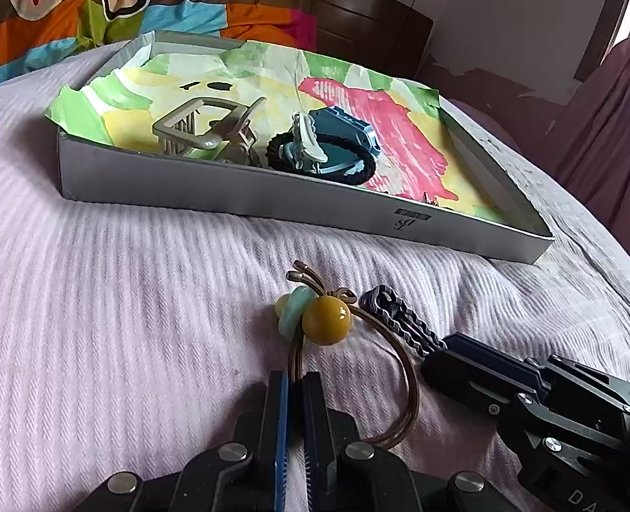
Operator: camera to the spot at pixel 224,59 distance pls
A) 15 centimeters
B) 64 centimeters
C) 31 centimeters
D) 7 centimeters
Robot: C
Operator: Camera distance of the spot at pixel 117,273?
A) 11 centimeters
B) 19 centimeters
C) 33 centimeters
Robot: A
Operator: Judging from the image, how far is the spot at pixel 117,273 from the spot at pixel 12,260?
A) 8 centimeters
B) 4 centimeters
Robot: B
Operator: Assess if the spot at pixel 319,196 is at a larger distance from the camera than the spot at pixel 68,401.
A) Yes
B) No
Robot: A
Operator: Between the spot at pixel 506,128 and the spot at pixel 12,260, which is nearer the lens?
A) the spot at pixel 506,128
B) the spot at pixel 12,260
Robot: B
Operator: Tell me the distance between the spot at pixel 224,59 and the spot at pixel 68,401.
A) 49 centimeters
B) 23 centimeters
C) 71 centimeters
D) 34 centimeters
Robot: D
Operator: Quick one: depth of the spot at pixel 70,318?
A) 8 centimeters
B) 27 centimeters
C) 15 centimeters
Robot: A
